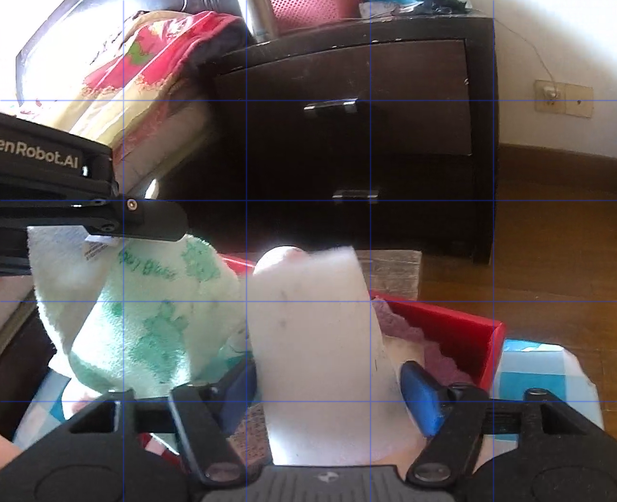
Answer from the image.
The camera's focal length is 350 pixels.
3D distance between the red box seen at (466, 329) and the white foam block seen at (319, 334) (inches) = 4.8
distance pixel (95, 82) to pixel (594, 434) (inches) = 33.7
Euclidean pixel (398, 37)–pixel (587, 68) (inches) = 23.5
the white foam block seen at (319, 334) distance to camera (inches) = 5.0
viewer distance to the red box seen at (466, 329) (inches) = 7.9
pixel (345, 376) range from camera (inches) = 4.7
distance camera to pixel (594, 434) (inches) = 2.1
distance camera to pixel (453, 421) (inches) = 2.6
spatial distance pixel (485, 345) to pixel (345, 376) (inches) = 4.9
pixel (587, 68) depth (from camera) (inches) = 23.4
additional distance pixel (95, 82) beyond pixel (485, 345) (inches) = 15.6
